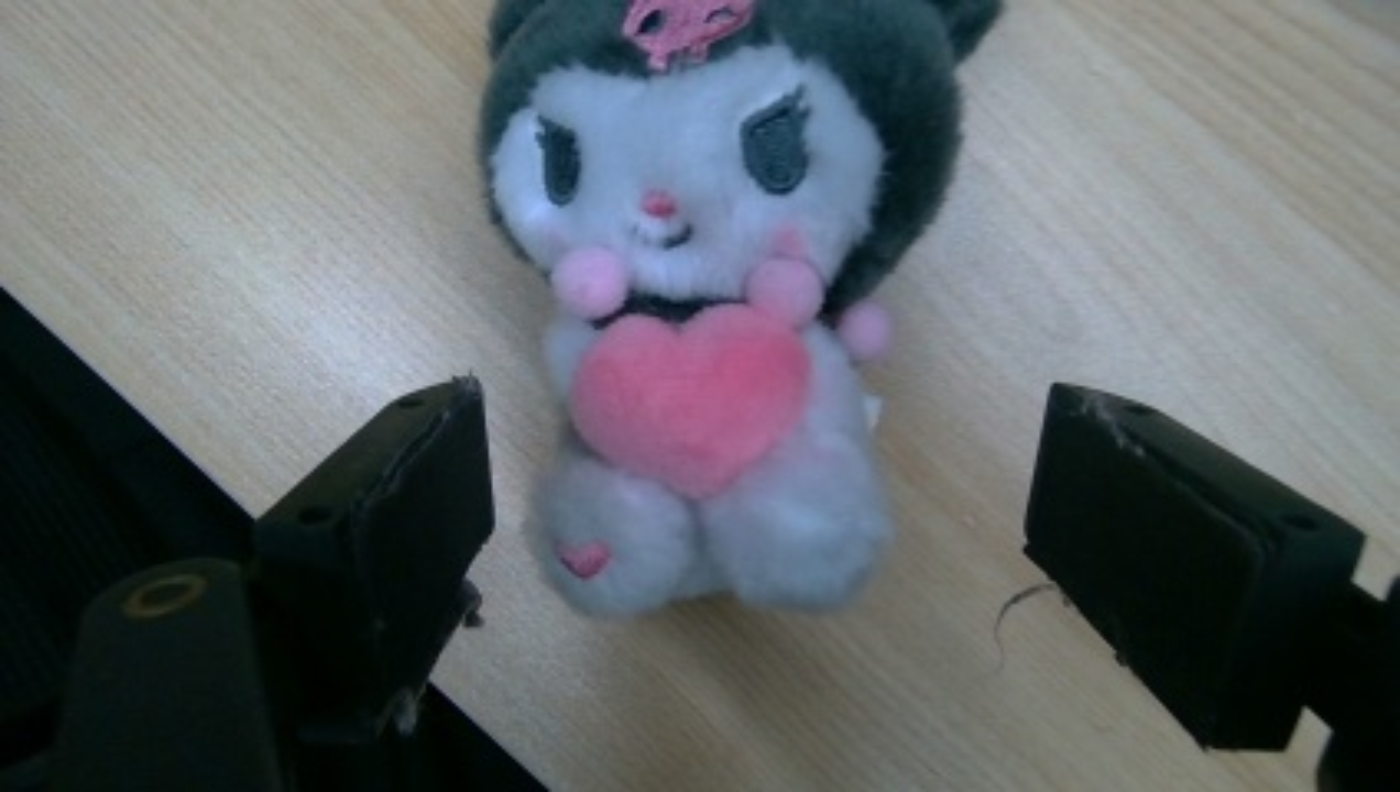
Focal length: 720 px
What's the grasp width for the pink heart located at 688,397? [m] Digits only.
0.029
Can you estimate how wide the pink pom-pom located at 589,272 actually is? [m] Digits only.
0.011
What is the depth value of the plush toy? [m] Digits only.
0.095
